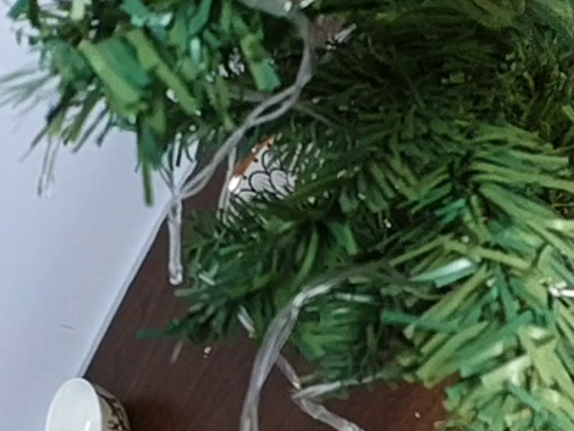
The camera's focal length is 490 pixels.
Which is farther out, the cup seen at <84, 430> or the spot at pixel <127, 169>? spot at pixel <127, 169>
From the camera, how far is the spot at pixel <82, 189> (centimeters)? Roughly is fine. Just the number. 55
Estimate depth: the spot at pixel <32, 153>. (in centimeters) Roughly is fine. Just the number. 49
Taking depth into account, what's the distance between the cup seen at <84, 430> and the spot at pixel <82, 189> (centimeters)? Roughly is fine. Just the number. 29
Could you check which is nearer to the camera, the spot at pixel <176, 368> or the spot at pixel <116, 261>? spot at pixel <176, 368>
